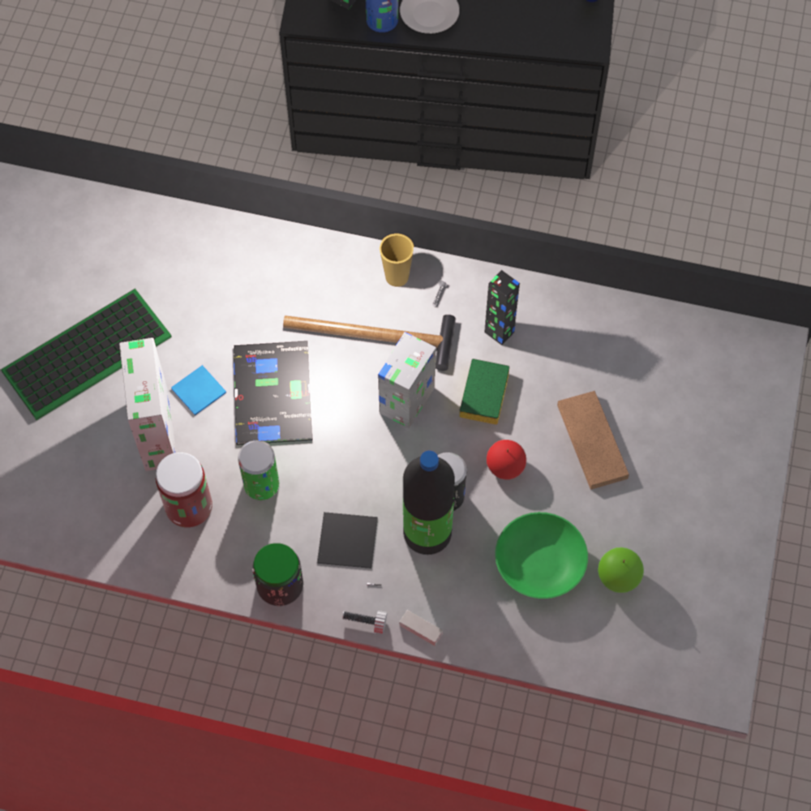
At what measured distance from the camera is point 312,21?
3.984 metres

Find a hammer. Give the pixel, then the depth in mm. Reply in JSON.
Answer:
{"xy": [381, 333], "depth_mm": 3076}

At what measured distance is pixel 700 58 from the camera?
4.542 m

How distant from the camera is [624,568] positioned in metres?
2.806

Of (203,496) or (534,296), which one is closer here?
(203,496)

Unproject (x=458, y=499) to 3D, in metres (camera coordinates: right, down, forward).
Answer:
(0.095, 0.168, 2.894)

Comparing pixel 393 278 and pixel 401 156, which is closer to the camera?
pixel 393 278

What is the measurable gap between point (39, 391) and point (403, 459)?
0.696 m

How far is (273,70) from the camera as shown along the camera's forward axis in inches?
178.16

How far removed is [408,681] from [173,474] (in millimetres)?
1126

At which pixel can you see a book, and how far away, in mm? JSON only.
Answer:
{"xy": [272, 392], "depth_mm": 3035}

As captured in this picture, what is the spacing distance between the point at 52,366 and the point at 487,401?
825mm

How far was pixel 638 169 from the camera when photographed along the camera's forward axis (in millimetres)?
4371

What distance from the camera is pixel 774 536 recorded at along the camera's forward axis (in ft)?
9.551

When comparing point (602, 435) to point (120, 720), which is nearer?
point (120, 720)

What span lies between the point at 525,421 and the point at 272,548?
55.3 centimetres

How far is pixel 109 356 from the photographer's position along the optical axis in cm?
306.7

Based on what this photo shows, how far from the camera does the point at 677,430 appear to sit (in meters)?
3.009

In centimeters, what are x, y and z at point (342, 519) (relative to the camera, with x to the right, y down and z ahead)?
(-11.4, 20.6, 292.4)
